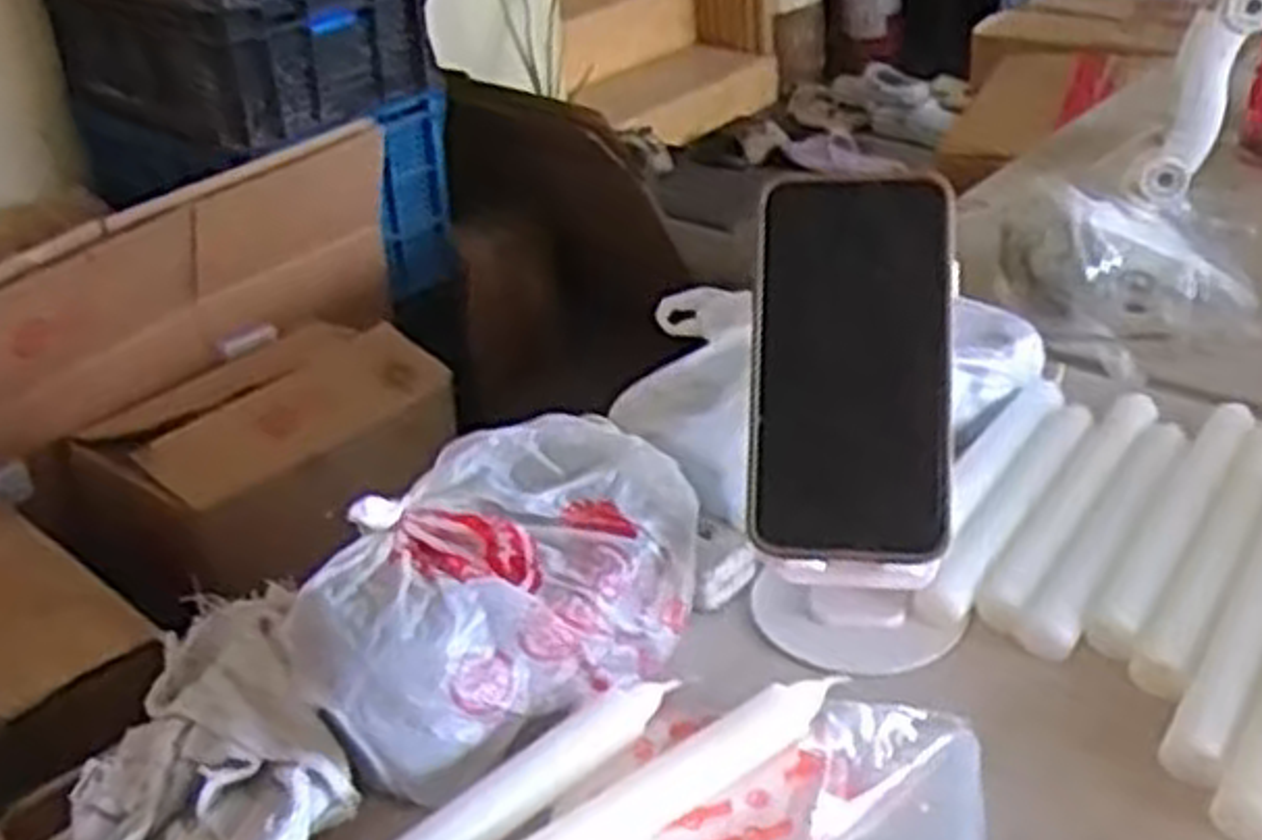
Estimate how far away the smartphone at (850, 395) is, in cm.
55.3
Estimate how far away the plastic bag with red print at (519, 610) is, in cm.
56.9
